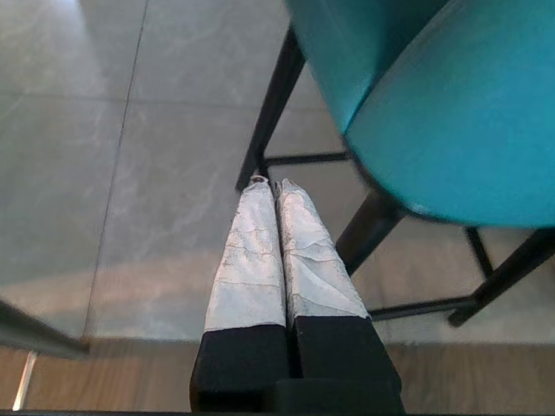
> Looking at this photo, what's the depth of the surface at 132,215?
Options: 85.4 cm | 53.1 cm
85.4 cm
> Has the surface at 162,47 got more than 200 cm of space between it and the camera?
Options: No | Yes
No
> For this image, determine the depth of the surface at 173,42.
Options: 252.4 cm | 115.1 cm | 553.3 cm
115.1 cm
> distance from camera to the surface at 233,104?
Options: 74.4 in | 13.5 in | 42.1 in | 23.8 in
42.1 in
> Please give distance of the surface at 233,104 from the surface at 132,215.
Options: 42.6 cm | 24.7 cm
42.6 cm
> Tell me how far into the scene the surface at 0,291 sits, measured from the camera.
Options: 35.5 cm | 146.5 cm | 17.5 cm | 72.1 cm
72.1 cm
